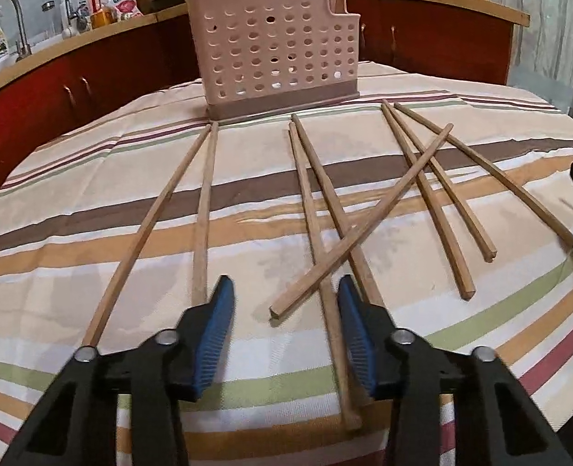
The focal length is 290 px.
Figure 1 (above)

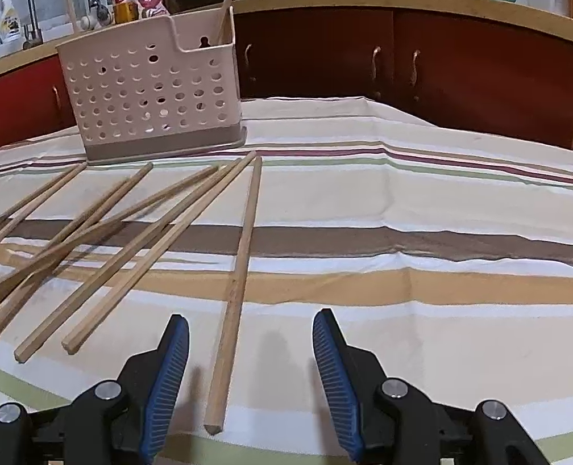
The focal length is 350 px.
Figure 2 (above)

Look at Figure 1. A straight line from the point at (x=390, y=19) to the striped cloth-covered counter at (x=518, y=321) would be 0.727 m long.
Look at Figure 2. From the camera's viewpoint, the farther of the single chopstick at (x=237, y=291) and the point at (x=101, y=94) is the point at (x=101, y=94).
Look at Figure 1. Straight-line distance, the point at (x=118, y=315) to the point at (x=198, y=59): 0.241 m.
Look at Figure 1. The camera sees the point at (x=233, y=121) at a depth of 0.280 m.
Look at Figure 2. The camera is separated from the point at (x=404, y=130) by 0.365 m.
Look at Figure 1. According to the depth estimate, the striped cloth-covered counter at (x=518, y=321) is 0.103 m from the camera.
